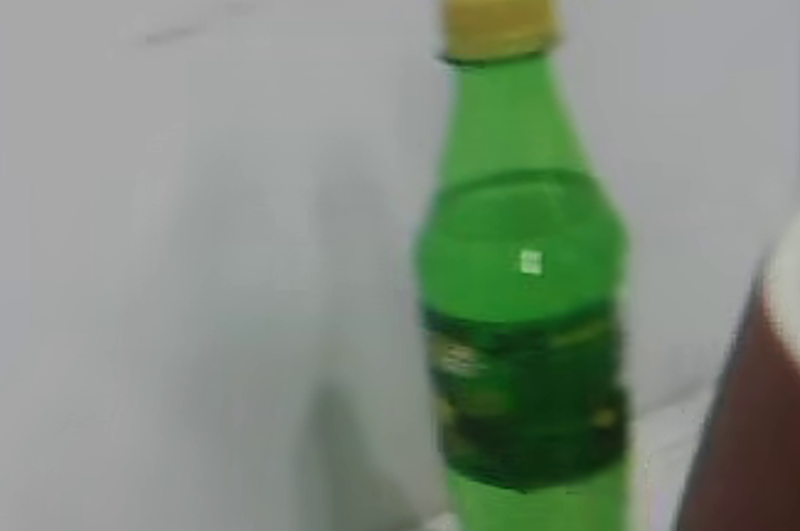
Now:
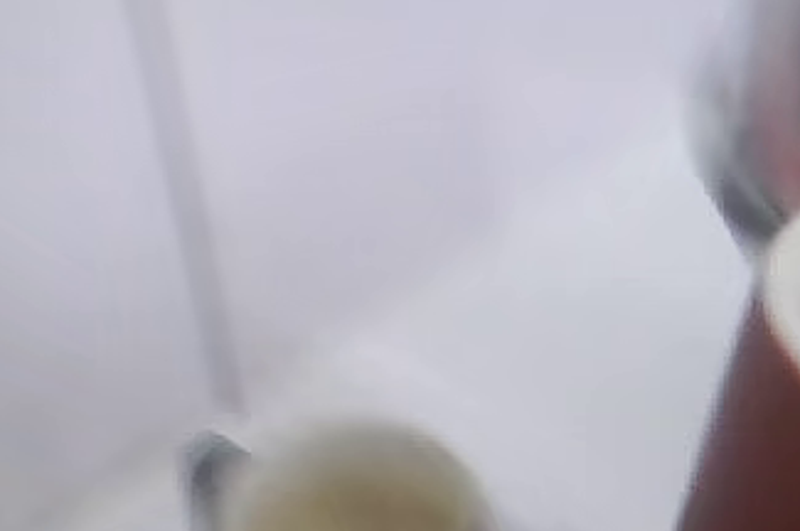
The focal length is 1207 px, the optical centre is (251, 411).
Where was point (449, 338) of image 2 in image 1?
out of view
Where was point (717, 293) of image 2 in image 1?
out of view
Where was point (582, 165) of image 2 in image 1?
out of view
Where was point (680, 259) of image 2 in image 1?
out of view
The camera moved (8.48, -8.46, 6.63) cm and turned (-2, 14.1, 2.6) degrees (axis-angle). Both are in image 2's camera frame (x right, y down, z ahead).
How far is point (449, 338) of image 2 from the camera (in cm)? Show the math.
Match in image 1: out of view, so can't triangulate
Estimated depth ≈ 61.1 cm
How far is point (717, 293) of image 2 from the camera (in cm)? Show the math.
Match in image 1: out of view, so can't triangulate
Estimated depth ≈ 62.0 cm
